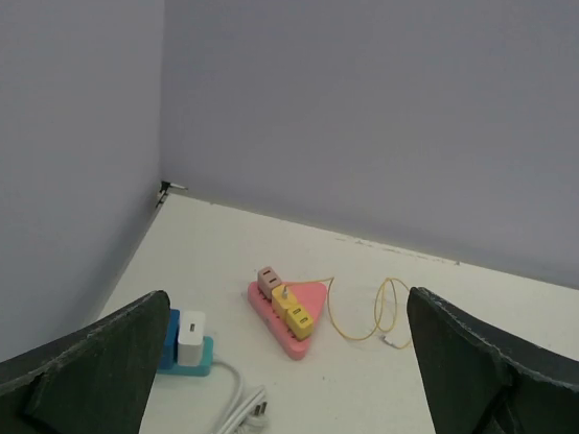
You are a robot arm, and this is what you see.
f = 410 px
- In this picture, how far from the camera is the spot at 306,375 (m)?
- 0.623m
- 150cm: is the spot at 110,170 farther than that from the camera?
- No
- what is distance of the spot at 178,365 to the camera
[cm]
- 56.3cm
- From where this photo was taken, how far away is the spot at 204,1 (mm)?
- 679mm
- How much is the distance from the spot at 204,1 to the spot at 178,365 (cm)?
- 57.0cm
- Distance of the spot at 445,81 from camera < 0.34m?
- No
